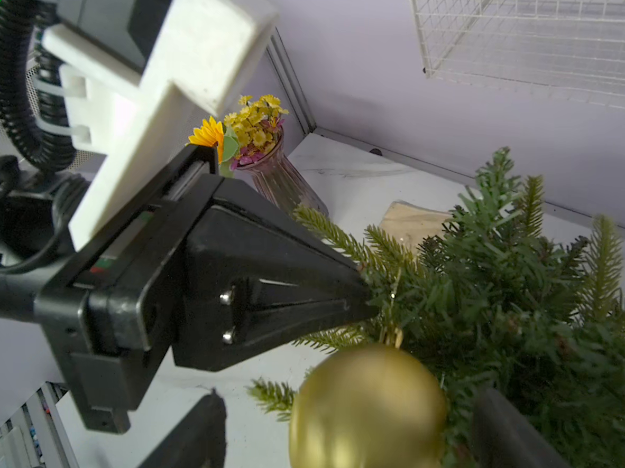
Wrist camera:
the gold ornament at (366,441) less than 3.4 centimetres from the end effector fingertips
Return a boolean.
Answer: true
